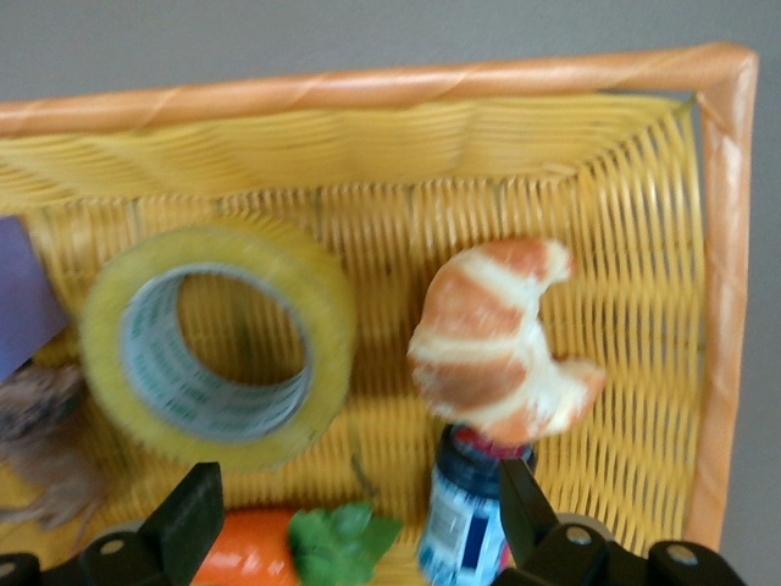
the yellowish translucent tape roll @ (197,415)/the yellow wicker tray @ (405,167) closer to jaws:
the yellowish translucent tape roll
